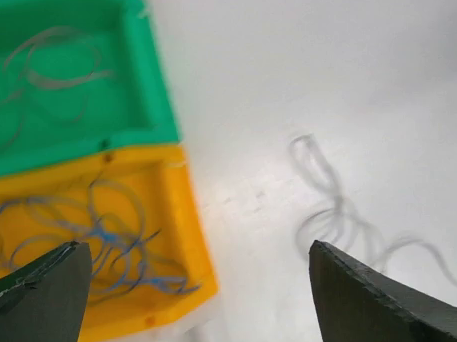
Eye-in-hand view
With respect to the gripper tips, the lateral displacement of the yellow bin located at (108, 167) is 63 mm to the left.
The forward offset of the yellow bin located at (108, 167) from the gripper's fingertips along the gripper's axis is 119 mm.
